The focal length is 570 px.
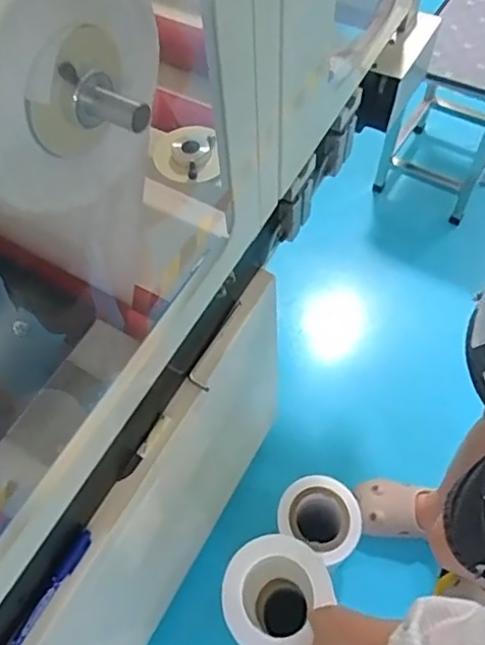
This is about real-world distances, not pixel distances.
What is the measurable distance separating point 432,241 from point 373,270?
187 millimetres

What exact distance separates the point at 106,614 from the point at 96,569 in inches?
5.82

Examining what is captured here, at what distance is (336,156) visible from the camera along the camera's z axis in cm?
74.7

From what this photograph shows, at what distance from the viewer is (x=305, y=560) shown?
27.14 inches

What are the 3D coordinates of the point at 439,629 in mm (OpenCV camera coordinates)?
(148, 228, 457)

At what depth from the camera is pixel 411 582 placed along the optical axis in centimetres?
114.6

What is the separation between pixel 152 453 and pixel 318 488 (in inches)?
16.46

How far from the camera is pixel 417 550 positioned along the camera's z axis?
3.864 feet

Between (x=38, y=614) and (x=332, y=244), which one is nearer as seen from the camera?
(x=38, y=614)

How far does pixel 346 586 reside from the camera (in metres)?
1.15

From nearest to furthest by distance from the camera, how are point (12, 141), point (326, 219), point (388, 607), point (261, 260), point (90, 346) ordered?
1. point (12, 141)
2. point (90, 346)
3. point (261, 260)
4. point (388, 607)
5. point (326, 219)

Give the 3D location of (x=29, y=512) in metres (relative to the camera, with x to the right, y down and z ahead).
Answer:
(-0.163, 0.141, 0.441)

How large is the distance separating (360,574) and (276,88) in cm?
99.0

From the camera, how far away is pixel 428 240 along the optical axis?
1604mm

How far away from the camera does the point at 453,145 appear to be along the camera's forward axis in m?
1.57

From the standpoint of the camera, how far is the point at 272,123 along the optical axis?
48.9 cm

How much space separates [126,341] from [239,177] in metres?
0.20

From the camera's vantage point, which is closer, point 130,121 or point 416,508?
point 130,121

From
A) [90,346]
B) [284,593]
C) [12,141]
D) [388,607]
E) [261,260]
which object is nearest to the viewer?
[12,141]

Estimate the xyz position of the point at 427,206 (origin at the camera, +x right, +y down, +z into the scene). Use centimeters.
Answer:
(52.0, -33.9, 158.3)

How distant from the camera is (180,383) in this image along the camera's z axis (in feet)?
2.17

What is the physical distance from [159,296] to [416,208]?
1.19 metres
